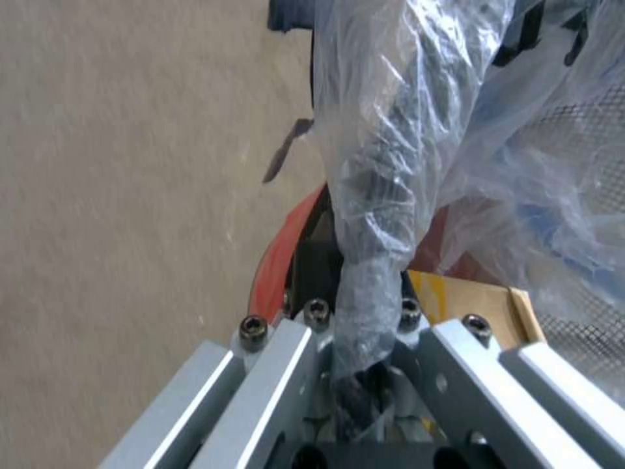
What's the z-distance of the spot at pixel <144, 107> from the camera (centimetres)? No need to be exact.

Approx. 57 cm

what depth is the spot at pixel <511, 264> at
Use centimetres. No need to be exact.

Approx. 20 cm

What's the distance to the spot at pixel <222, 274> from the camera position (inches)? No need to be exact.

Approx. 20 in

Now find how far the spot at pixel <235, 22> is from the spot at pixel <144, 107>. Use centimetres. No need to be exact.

Approx. 31 cm

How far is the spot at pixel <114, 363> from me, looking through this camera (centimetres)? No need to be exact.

Approx. 41 cm

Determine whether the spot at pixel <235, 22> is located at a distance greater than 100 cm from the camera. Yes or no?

No

